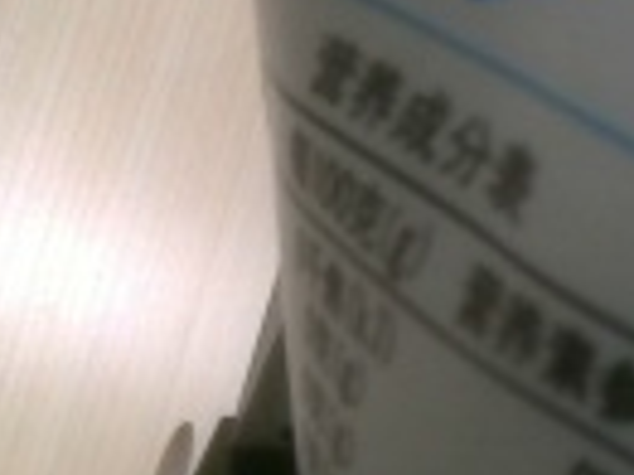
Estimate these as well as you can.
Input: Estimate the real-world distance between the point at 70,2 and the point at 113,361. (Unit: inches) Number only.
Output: 5.0
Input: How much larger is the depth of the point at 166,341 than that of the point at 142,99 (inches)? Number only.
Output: 2.8
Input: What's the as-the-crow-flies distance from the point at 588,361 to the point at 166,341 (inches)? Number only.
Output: 13.4
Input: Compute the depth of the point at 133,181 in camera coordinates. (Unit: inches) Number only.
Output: 12.7
